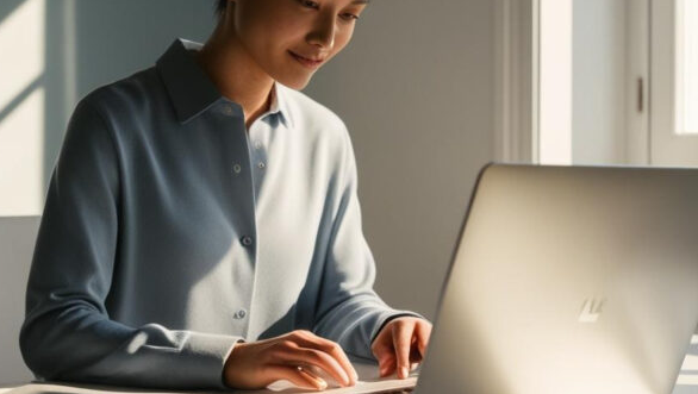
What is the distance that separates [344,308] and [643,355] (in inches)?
19.5

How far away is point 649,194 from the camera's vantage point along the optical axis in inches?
37.2

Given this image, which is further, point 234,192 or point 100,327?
point 234,192

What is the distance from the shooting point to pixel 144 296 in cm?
138

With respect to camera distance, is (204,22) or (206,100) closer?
(206,100)

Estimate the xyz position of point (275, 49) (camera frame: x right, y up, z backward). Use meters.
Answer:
(-0.09, 0.17, -1.34)

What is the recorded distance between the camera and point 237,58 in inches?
56.5

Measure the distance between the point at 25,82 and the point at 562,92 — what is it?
1.26m

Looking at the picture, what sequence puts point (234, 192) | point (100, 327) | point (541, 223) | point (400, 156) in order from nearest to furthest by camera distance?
point (541, 223), point (100, 327), point (234, 192), point (400, 156)

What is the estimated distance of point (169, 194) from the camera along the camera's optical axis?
1.37 meters

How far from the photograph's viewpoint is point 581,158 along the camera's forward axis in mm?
2322

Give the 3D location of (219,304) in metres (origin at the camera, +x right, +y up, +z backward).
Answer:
(-0.16, -0.13, -1.41)

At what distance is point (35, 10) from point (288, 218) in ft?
4.80

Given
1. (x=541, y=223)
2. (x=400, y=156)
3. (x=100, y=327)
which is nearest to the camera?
(x=541, y=223)

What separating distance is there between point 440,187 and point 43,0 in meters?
1.05

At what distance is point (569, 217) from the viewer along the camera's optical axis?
89 cm

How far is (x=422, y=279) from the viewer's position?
2568 mm

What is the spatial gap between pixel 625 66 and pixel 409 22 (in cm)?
50

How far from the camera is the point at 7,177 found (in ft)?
8.77

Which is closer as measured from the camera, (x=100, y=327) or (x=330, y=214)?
(x=100, y=327)

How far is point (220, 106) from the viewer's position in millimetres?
1417

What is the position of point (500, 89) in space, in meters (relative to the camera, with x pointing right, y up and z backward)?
(0.31, 0.22, -2.34)

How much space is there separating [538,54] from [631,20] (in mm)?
240
